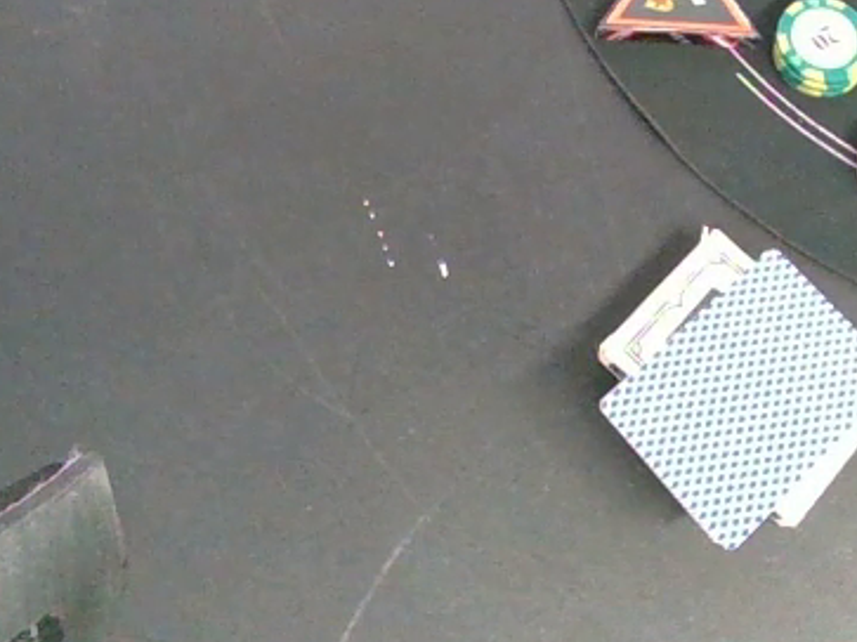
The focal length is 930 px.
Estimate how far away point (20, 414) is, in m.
0.333
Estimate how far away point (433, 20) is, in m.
0.394
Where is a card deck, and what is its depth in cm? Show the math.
Position in the image: (749, 416)
Edge pixels: (667, 490), (846, 319)
Apparent span = √((846 − 667)² + (490 − 319)²) = 248 px
Real span ≈ 8.6 cm
Distance = focal length × real span / apparent span = 930 × 8.6 / 248 = 32.2 cm
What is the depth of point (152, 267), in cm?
35.3
